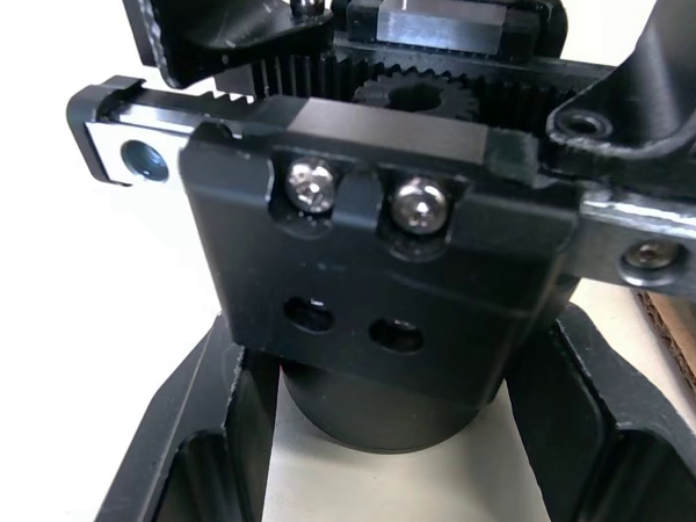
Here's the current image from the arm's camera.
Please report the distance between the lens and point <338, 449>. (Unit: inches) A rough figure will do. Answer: Roughly 4 inches.
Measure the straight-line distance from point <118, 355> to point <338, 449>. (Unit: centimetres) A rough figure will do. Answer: Estimated: 5 centimetres.
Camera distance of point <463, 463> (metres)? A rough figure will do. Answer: About 0.09 metres from the camera.
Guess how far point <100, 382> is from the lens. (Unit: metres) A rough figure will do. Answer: Roughly 0.10 metres from the viewpoint.
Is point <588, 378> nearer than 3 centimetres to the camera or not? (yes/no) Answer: No
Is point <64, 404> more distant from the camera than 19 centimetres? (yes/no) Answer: No
